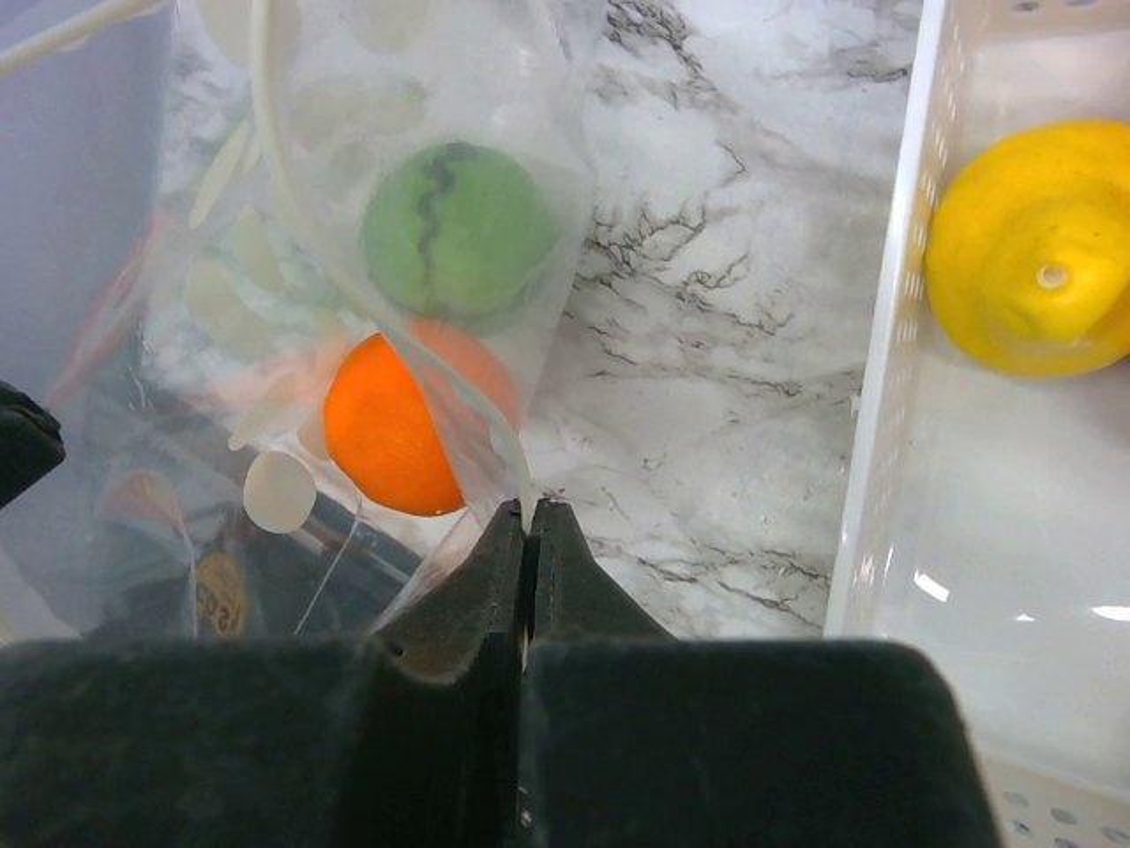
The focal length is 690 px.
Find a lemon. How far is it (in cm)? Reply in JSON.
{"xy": [1033, 248], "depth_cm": 17.3}
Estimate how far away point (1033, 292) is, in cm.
17.1
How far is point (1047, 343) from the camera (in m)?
0.183
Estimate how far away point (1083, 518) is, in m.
0.246
